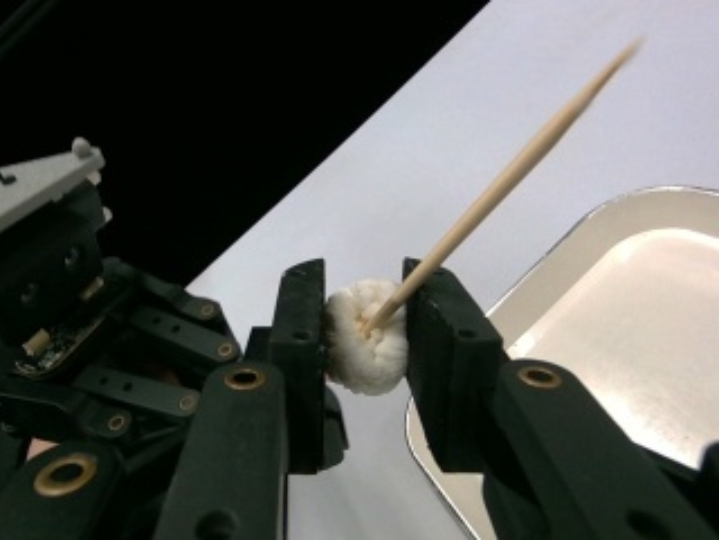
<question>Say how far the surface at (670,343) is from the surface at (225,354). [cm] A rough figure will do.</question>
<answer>16 centimetres</answer>
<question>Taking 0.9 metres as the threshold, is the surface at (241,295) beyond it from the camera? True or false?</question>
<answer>false</answer>
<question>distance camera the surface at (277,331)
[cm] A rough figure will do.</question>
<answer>8 centimetres</answer>
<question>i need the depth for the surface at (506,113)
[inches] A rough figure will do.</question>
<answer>14 inches</answer>
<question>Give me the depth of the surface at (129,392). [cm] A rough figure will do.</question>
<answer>15 centimetres</answer>
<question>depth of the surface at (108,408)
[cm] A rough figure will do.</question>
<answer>15 centimetres</answer>
